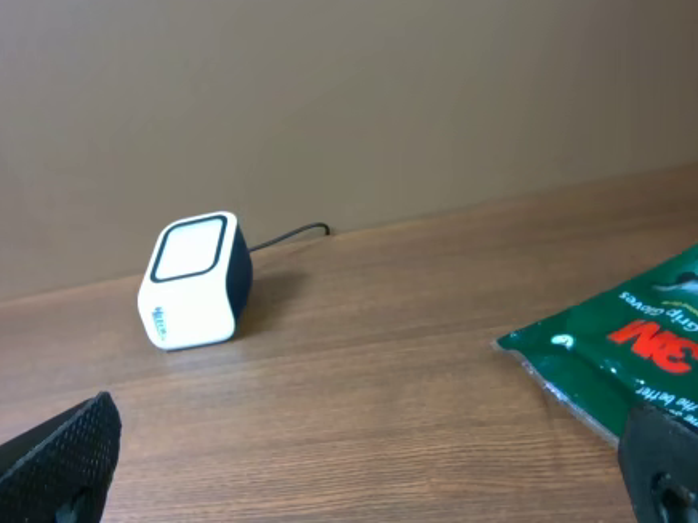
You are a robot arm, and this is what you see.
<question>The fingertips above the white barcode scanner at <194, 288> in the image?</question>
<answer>no</answer>
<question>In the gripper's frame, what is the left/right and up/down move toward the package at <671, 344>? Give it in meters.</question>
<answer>0.189 m to the right / 0.128 m down</answer>
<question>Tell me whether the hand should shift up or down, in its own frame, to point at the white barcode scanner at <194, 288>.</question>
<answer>down</answer>
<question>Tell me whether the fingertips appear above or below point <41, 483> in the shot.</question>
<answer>above</answer>
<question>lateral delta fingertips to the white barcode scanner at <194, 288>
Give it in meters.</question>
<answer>0.162 m to the left</answer>
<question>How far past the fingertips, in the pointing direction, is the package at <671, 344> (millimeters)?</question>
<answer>196 mm</answer>
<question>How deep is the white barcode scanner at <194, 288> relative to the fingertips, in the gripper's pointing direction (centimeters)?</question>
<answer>33.7 cm</answer>
